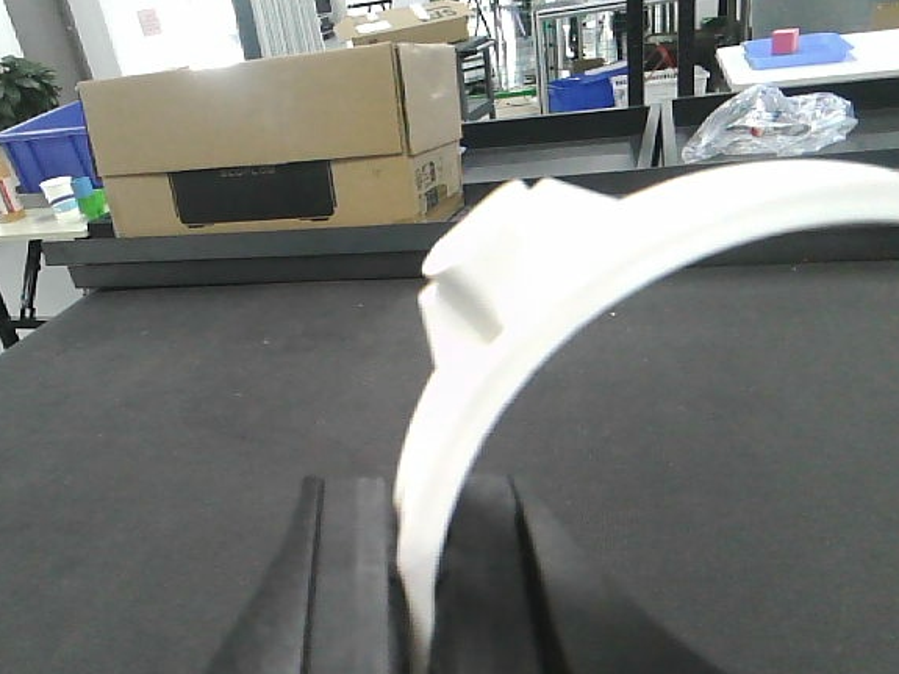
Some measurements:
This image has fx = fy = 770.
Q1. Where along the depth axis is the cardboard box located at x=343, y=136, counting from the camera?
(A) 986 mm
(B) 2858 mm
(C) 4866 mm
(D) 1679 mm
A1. (A) 986 mm

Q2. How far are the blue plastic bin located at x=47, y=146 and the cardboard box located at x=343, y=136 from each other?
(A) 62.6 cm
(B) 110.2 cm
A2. (B) 110.2 cm

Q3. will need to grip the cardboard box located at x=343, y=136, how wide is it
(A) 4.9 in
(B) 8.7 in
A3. (B) 8.7 in

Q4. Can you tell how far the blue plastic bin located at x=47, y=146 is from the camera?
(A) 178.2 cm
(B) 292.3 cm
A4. (A) 178.2 cm

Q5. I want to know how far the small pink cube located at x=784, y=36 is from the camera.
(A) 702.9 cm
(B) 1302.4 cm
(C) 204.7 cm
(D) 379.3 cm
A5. (C) 204.7 cm

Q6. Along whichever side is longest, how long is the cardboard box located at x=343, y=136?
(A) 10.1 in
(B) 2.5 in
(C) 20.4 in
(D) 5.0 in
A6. (C) 20.4 in

